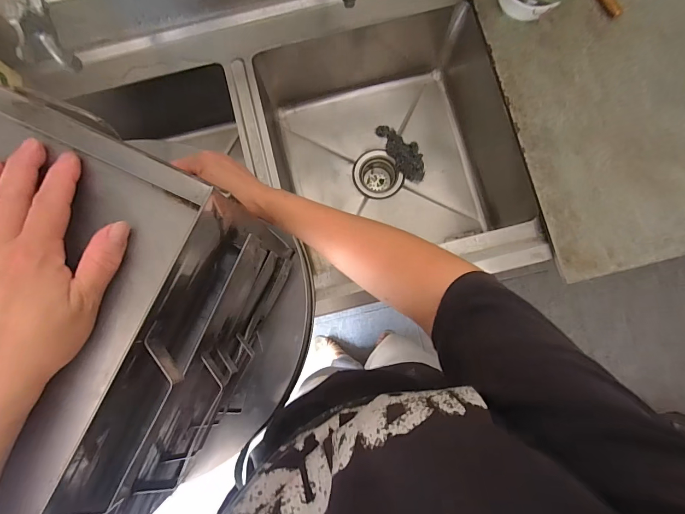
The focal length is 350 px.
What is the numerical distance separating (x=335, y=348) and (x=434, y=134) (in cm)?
81.4

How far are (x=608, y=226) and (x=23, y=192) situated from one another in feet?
2.313

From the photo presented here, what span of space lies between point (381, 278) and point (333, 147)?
560mm

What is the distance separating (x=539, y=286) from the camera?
52.54 inches

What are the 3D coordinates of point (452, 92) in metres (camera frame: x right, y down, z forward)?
(0.248, -0.370, 0.791)

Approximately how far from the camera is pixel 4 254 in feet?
0.693

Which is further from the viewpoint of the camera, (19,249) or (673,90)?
(673,90)

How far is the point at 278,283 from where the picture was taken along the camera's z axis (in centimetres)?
47.6

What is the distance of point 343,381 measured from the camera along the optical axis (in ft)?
1.429

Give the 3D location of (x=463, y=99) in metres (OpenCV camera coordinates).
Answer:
(0.262, -0.339, 0.757)

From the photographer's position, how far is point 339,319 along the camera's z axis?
1312 mm

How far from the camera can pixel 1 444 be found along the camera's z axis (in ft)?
0.681

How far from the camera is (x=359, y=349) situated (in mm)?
1306

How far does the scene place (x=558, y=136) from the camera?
0.564m

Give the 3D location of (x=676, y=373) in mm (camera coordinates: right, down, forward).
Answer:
(1232, 431, 1295)

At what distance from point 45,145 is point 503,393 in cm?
35.4

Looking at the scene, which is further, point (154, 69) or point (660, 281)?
point (660, 281)

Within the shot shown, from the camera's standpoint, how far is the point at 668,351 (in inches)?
51.20

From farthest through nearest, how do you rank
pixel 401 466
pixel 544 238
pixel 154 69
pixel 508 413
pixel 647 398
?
pixel 647 398 > pixel 154 69 > pixel 544 238 > pixel 508 413 > pixel 401 466

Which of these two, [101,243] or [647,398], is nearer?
[101,243]

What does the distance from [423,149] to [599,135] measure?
34.1 centimetres

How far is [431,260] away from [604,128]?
1.553ft

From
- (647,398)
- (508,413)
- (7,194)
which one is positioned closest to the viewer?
(508,413)
